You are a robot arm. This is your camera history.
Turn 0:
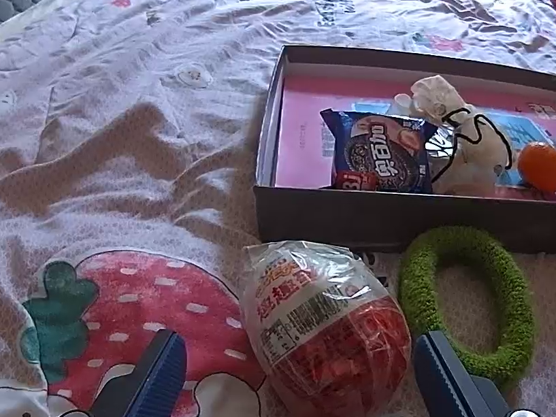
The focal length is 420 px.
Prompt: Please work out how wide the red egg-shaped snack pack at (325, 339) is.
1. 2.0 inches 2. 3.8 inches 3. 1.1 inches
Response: 1

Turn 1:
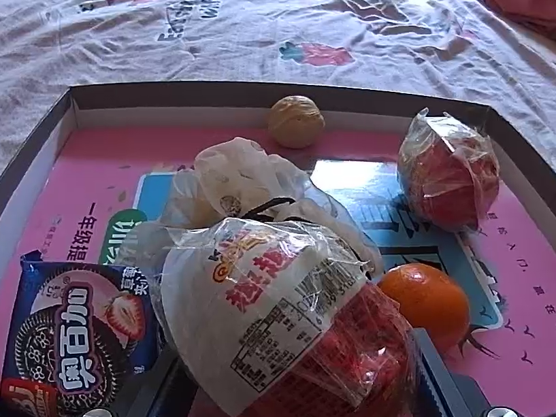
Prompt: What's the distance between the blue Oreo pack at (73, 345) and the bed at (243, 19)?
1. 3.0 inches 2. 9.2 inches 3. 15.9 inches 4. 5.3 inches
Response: 3

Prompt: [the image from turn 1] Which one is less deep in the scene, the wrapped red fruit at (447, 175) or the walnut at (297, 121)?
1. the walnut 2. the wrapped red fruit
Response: 2

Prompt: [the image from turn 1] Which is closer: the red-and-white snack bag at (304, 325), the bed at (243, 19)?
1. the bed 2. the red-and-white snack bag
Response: 2

